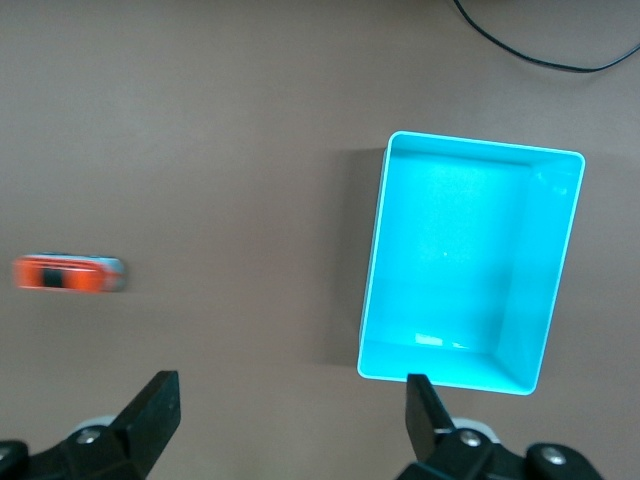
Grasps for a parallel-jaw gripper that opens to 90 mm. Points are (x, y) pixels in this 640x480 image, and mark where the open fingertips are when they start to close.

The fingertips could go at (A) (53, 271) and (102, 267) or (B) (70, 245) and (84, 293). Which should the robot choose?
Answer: B

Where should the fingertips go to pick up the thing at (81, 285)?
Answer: [[69, 296], [74, 242]]

